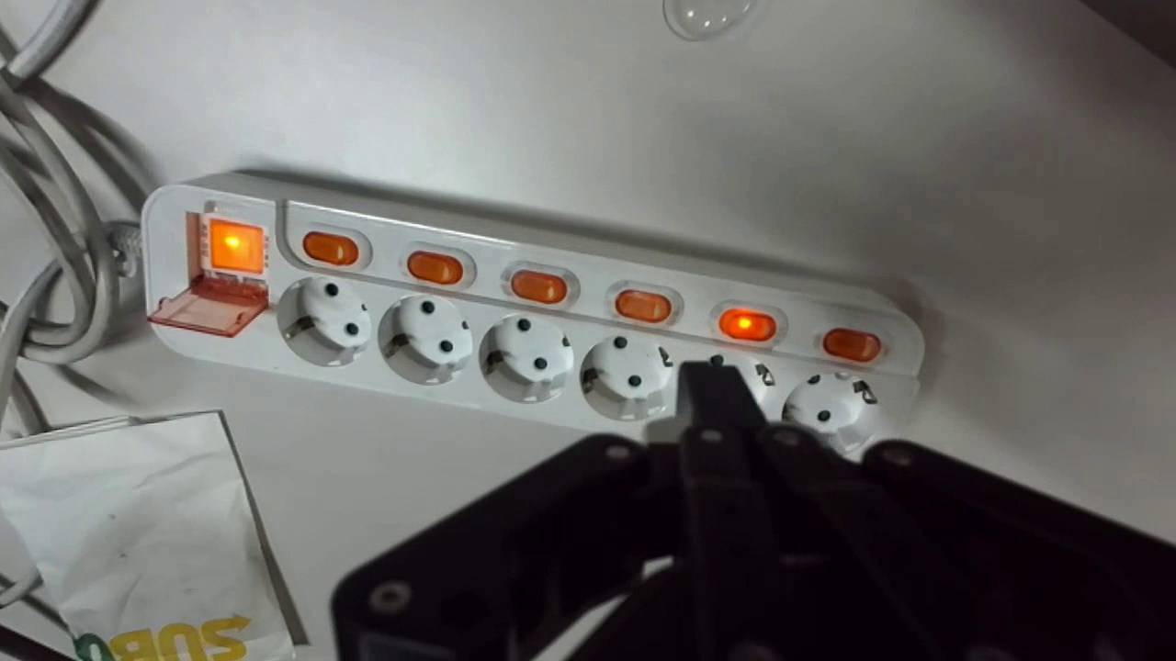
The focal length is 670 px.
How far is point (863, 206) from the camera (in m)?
0.284
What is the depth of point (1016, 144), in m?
0.272
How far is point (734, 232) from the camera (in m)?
0.291
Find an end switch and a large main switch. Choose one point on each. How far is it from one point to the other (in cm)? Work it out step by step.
End switch: pixel (851, 343), depth: about 27.2 cm
Large main switch: pixel (236, 245), depth: about 27.3 cm
Offset across the image: about 25.1 cm
Depth offset = 27.3 - 27.2 = 0.1 cm
Distance = sqrt(offset across the image^2 + depth offset^2) = sqrt(25.1^2 + 0.1^2) = 25.1 cm
